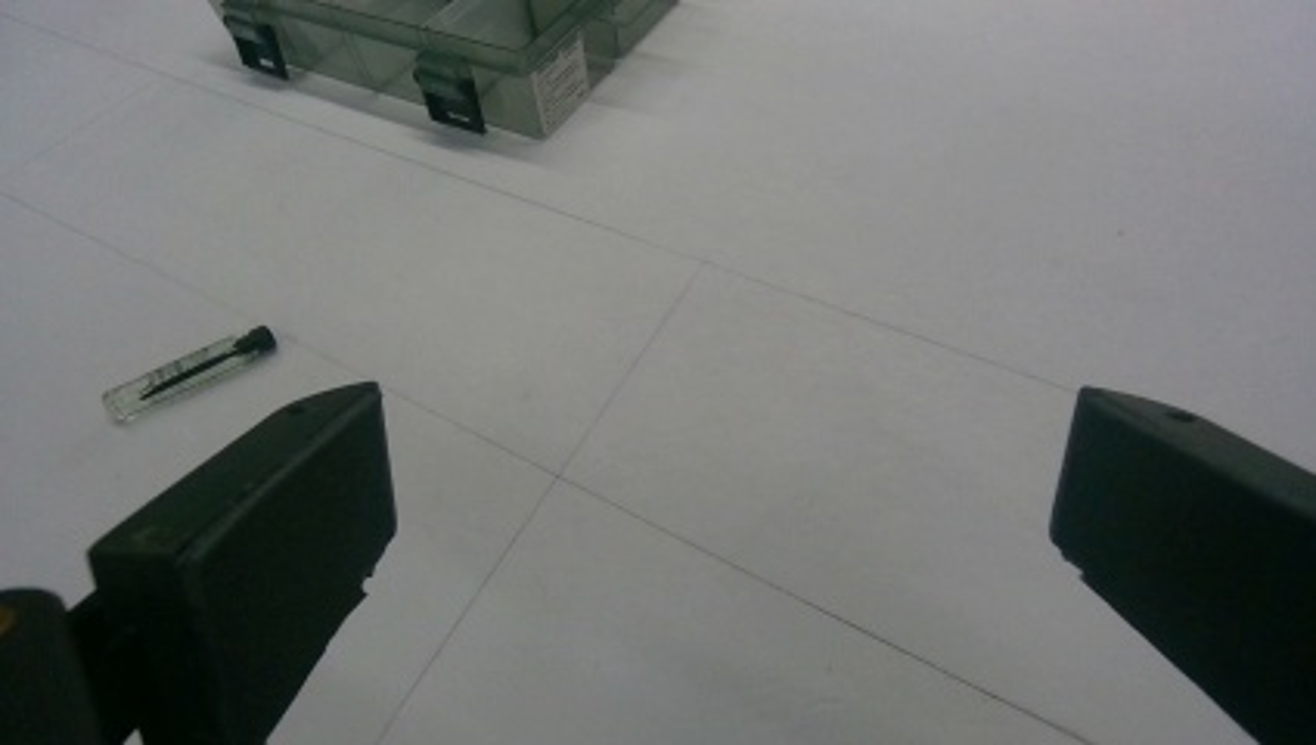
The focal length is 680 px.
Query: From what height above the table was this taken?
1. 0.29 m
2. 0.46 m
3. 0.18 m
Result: 3
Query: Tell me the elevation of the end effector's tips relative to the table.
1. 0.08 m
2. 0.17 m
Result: 1
